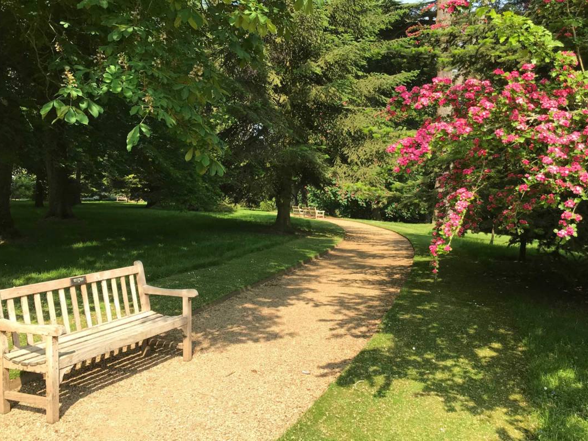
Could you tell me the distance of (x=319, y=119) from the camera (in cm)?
1928

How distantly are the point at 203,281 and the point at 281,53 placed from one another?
41.6 ft

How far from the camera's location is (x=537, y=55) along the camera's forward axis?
14.9ft

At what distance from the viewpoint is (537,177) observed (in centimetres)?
362

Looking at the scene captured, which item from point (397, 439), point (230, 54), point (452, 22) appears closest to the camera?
point (397, 439)

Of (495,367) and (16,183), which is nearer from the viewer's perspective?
(495,367)

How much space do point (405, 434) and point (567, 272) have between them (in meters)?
6.99

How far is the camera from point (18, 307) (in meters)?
6.57

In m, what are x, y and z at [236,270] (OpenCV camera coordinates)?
(-1.36, 1.19, 9.65)

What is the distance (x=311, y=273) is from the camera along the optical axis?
10.5 m

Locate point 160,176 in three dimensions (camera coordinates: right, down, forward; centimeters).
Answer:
(-464, -155, 1433)

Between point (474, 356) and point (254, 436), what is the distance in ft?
9.67

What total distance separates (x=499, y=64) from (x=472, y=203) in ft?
10.6

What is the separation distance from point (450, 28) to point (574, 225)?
5264 mm

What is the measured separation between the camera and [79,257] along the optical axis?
10.2 m

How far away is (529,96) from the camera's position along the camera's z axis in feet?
13.7

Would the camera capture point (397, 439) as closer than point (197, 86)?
Yes

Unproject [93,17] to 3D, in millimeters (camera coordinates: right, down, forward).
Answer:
(-2246, -2274, 4642)

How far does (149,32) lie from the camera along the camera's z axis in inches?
173

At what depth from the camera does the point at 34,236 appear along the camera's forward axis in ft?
41.0

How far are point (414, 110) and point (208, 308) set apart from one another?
4642mm

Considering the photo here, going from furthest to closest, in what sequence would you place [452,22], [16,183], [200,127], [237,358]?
[16,183] → [452,22] → [237,358] → [200,127]

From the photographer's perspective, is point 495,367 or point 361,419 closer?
point 361,419
